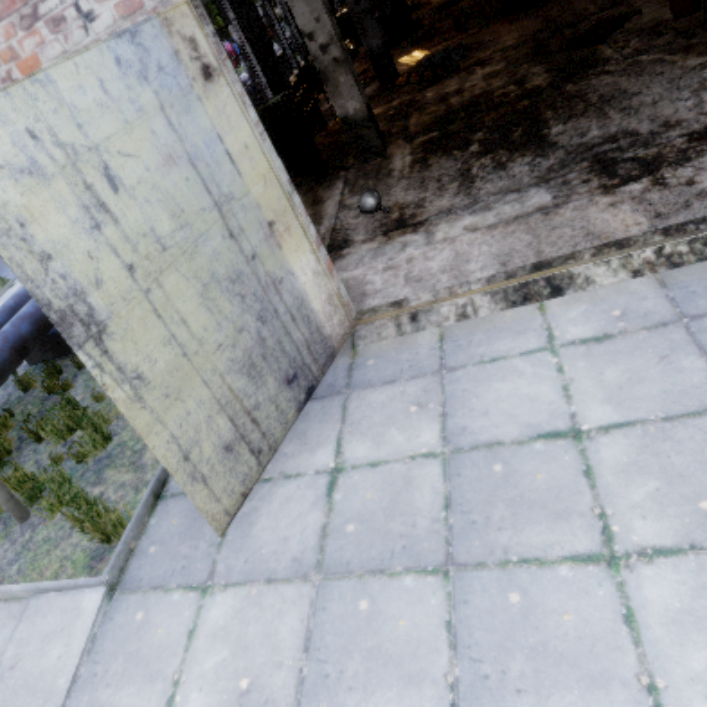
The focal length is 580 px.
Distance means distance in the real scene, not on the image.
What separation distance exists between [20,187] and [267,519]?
338 cm

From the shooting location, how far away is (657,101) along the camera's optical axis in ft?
26.7

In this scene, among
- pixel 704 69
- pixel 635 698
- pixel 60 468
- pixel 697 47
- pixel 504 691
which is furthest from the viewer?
pixel 697 47

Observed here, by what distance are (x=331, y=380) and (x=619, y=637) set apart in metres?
3.44

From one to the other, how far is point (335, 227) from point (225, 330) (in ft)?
15.3

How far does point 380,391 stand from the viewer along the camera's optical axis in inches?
234

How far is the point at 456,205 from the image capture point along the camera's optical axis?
8.15 meters

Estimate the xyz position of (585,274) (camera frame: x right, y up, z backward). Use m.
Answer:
(2.24, 0.83, -5.99)

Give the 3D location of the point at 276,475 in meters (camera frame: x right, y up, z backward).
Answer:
(-0.76, -1.12, -5.59)

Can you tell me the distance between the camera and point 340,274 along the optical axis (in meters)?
7.95

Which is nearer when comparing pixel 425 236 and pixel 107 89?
pixel 107 89

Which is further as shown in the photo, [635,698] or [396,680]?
[396,680]

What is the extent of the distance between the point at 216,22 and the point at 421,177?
17.9 m

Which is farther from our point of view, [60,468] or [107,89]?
[60,468]

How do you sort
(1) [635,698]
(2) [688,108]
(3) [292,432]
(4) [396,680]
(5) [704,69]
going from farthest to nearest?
(5) [704,69] → (2) [688,108] → (3) [292,432] → (4) [396,680] → (1) [635,698]

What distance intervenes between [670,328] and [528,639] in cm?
280

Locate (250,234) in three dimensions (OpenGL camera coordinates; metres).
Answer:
(-0.99, 1.15, -5.32)

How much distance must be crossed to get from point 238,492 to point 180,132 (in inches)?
126

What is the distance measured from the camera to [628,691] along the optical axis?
3.44 metres

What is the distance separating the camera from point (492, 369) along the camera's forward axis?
18.3 feet

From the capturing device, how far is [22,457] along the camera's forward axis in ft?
25.4

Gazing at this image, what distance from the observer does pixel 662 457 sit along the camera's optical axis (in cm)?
433

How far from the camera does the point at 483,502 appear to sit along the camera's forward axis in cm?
457
